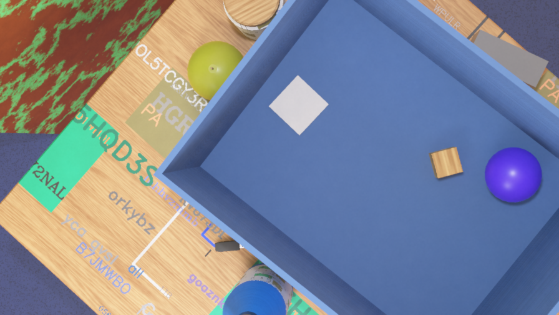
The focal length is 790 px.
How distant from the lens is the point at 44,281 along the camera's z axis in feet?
5.787

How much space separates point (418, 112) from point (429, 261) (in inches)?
7.45

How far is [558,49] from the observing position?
5.459 ft

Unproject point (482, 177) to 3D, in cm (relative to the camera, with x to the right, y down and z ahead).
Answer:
(25.5, 2.5, 99.1)

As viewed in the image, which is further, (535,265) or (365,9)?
(365,9)

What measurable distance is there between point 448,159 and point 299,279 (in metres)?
0.270

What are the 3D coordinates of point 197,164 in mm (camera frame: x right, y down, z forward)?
(-102, 8, 982)

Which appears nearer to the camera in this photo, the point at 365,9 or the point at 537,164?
the point at 537,164

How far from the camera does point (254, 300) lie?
0.848 meters

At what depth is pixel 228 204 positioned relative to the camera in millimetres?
915

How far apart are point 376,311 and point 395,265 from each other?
67mm

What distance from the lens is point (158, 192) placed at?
1.027m

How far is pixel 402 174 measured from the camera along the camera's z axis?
998 millimetres

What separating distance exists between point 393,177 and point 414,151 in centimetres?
4.1

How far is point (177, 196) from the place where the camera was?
1025mm

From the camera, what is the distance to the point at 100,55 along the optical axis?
1.544 m

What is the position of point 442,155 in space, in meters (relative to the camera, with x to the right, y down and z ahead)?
(0.198, -0.002, 0.963)

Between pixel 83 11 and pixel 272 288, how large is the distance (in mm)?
659

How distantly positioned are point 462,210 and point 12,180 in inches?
44.56

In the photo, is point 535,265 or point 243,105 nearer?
point 535,265

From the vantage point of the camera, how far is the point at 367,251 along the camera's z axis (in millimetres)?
1004
